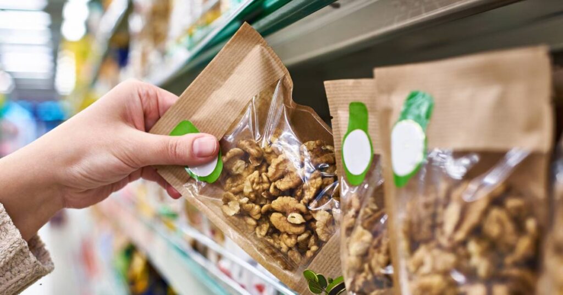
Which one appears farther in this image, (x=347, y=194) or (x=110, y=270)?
(x=110, y=270)

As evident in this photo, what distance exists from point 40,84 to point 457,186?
1181 cm

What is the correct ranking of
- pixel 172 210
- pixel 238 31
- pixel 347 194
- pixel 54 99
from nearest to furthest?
1. pixel 347 194
2. pixel 238 31
3. pixel 172 210
4. pixel 54 99

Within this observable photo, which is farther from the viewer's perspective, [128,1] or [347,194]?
[128,1]

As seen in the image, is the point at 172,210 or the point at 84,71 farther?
the point at 84,71

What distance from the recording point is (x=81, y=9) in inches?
148

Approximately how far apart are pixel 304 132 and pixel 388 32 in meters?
0.19

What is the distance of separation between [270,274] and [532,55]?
23.4 inches

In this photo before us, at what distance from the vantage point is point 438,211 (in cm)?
35

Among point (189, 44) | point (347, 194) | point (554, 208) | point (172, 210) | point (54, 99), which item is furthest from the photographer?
point (54, 99)

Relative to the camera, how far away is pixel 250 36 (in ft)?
2.06

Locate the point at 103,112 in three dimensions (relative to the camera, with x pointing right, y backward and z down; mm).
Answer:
(-311, -750, -62)

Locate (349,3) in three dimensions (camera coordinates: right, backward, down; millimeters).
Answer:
(104, -649, -218)

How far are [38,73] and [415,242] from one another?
1046 centimetres

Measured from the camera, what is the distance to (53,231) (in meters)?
6.29

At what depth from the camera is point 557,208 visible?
30 cm

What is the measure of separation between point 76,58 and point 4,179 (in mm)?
4081

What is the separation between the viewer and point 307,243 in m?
0.58

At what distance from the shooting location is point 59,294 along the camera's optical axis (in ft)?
13.4

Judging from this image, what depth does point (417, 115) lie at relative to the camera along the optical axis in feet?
1.23

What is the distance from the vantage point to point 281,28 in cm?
73

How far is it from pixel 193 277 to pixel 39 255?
1.28ft

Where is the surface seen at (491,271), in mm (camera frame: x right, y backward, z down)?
(155, -316, 91)
